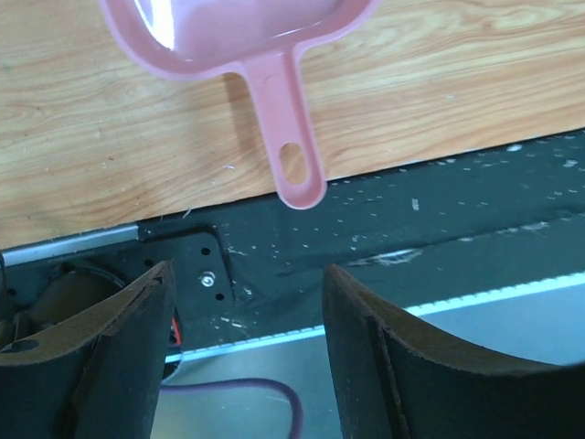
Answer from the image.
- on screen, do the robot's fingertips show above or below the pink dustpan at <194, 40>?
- In the picture, the robot's fingertips are below the pink dustpan at <194, 40>.
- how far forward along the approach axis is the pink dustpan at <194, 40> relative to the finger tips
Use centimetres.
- 13.4 centimetres.
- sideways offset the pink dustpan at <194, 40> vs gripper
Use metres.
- My estimate is 0.030 metres left.
